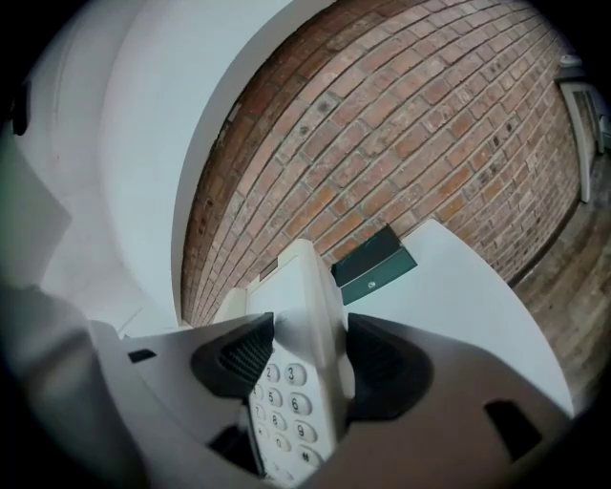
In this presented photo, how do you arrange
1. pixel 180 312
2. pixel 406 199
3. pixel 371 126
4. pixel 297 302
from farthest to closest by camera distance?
1. pixel 180 312
2. pixel 406 199
3. pixel 371 126
4. pixel 297 302

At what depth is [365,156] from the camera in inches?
13.70

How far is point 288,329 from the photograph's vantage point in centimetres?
9.3

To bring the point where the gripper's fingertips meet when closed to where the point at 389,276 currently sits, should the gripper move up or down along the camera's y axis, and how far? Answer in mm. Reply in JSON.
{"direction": "down", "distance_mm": 27}

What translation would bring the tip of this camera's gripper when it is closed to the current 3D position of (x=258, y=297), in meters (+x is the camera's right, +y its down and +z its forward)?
(-0.040, -0.003, 0.023)

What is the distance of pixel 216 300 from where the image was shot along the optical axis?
970 mm

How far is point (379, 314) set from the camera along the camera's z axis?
0.312 meters

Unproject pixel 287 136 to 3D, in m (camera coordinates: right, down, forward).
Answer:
(-0.059, -0.325, 0.367)

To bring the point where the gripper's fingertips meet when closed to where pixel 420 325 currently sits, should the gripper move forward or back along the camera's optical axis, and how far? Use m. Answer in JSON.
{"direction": "forward", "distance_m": 0.110}

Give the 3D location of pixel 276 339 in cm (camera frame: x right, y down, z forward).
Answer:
(-2.4, 7.1, 9.7)

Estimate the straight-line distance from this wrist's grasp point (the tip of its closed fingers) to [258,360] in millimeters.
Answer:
45

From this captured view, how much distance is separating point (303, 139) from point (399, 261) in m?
0.419

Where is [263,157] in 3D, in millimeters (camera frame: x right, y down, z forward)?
(-144, -285, 414)

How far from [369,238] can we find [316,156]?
0.998ft

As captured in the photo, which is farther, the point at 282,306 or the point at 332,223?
the point at 332,223

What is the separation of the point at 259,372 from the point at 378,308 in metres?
0.339

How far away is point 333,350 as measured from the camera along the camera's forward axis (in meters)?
0.071

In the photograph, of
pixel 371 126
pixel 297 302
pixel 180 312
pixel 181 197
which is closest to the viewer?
pixel 297 302

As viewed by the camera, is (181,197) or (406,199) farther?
(181,197)

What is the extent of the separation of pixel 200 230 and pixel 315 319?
80.5 cm

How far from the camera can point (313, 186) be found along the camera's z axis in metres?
0.424

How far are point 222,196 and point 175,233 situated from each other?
305mm

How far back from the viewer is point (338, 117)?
31.4 cm

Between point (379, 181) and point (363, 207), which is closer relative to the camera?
point (379, 181)

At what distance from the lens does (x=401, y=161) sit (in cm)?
32.7

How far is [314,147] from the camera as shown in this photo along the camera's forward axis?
36.9cm

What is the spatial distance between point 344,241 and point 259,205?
32.8 centimetres
